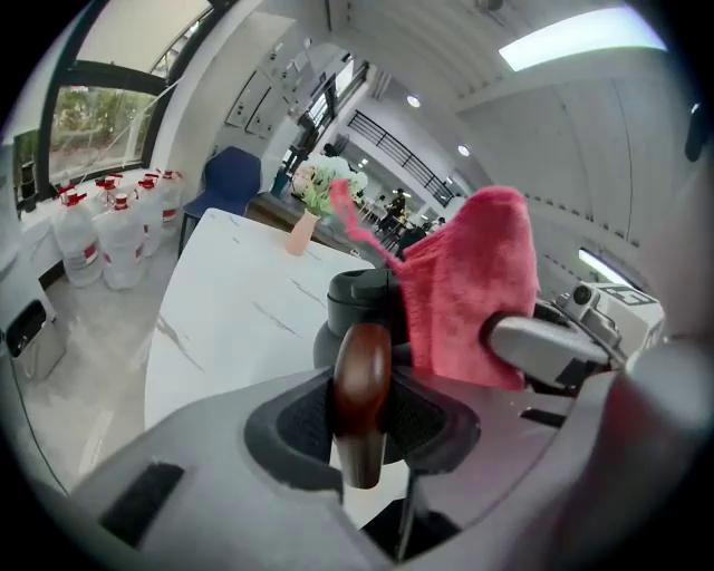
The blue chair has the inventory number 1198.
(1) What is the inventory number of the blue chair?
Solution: 1198
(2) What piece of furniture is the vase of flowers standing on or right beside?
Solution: The white marbled table
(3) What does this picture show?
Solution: A wrist-camera view of a gripper holding a brown, glossy handle-like object, with a white table and a large indoor space beyond it.
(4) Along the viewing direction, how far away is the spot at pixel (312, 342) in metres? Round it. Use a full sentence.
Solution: Measured from the camera, the spot at pixel (312, 342) is 0.30 metres away.
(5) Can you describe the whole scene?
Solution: A gripper is at work by a white marbled table in a bright indoor space with a high white ceiling. A pink-red cloth hangs near another piece of robotic equipment on the right, while a blue chair and several large clear bottles stand by a window on the left. Farther back there is a railing and people in the distance.
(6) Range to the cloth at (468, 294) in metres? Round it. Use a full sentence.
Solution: In camera coordinates, the cloth at (468, 294) has a depth of 0.08 metres.
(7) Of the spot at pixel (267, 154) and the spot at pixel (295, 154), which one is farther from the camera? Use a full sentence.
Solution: Of the spot at pixel (295, 154) and the spot at pixel (267, 154), the one sitting further away is the spot at pixel (295, 154).
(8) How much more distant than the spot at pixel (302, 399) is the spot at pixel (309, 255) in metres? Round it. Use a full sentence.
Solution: The distance from the camera to the spot at pixel (309, 255) exceeds that to the spot at pixel (302, 399) by 0.46 metres.
